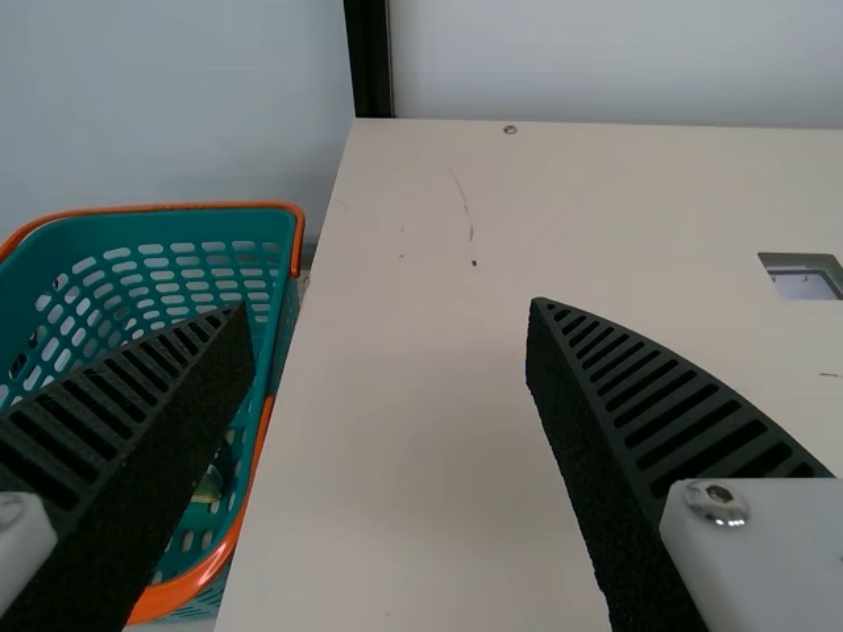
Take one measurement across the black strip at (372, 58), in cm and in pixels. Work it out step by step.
Actual size ≈ 4.0 cm
Edges: (350, 60), (389, 58)
Size in the image = sqrt((389 - 350)^2 + (60 - 58)^2) = 39 px
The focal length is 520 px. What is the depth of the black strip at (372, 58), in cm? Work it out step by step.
Depth = focal length * actual size / size in the image = 520 * 4.0 / 39 = 53.3 cm
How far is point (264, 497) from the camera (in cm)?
28.6
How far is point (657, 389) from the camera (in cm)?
9.3
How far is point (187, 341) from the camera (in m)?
0.111
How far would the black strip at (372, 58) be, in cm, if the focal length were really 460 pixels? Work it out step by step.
Depth = focal length * actual size / size in the image = 460 * 4.0 / 39 = 47.2 cm
